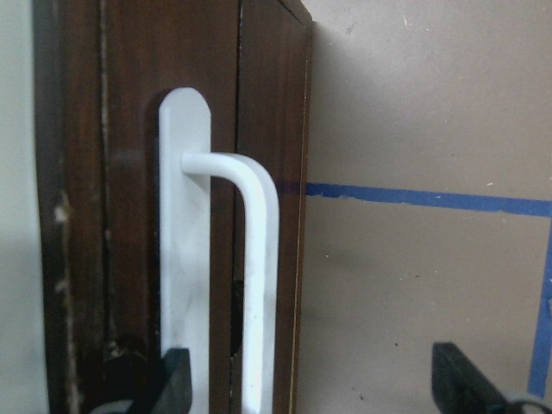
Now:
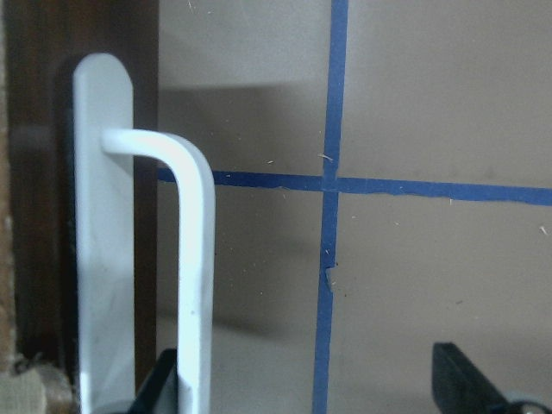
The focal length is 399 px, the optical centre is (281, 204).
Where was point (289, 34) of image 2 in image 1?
[522, 51]
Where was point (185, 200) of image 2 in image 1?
moved
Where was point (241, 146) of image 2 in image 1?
[455, 166]
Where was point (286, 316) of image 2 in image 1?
[496, 346]
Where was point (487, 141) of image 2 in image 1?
out of view
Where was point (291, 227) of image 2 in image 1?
[510, 253]
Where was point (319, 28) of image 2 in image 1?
out of view
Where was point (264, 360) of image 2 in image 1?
hidden
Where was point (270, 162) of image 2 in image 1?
[489, 184]
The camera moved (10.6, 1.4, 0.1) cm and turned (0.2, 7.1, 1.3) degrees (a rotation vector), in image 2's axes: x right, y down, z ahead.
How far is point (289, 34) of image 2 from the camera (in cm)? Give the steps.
Same point in image 1: (522, 51)
Lens distortion: small
With the camera's turn undone = (522, 51) rotated by (-0.2, -7.1, -1.3) degrees = (455, 58)
Disparity in x = 455 - 289 = 166 px
Pixels from centre = 455 - 281 = 174 px
Depth = (focal length * move right - pixels from centre * move ahead) / disparity = (399 * 10.6 - 174 * 0.1) / 166 = (4229.4 - 17.4) / 166 = 4212 / 166 = 25.4 cm
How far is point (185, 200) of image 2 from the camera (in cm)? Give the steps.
Same point in image 1: it moved, so can't triangulate
Estimated depth ~ 12.6 cm
